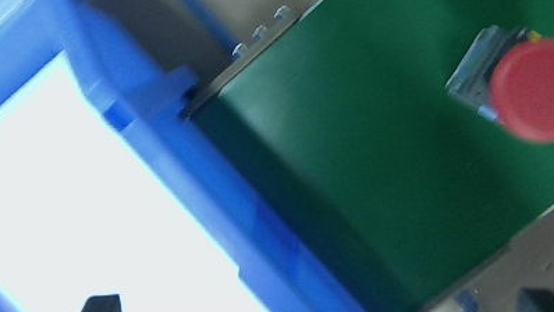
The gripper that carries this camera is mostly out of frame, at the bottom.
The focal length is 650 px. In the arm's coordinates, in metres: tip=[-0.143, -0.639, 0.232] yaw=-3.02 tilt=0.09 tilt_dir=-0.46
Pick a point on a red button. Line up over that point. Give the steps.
Red button: pixel (543, 87)
Where the gripper would land: (315, 171)
Error right in the picture: about 0.083 m
Error up in the picture: about 0.046 m
Picture right, in the arm's axes = (cos(yaw), sin(yaw)) = (cos(-3.02), sin(-3.02)) = (-0.993, -0.121)
Picture up, in the arm's axes = (-sin(yaw), cos(yaw)) = (0.121, -0.993)
Move = error right * picture right + error up * picture up = 0.083 * (-0.993, -0.121) + 0.046 * (0.121, -0.993) = (-0.077, -0.056) m
Goal = tip + move = (-0.143, -0.639) + (-0.077, -0.056) = (-0.220, -0.695) m
Distance to move = sqrt((-0.077)^2 + (-0.056)^2) = 0.095 m
Lined up already (within 0.02 m)? 0.095 >= 0.02, so no
